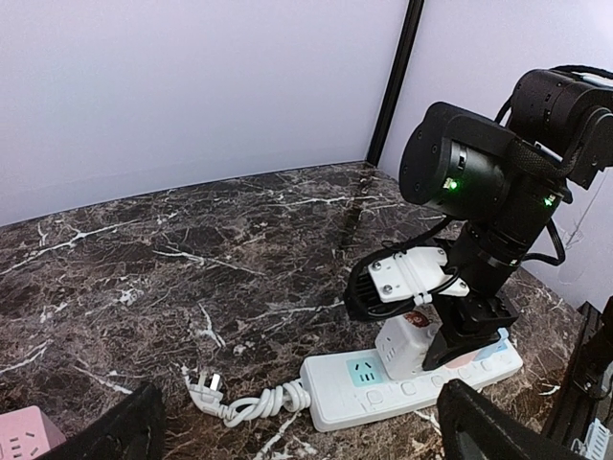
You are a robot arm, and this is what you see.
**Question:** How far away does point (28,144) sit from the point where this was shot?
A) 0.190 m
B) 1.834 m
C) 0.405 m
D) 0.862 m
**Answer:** C

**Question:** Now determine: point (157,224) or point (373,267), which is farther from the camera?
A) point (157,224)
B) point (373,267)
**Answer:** A

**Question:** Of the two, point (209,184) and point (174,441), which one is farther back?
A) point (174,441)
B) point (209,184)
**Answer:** B

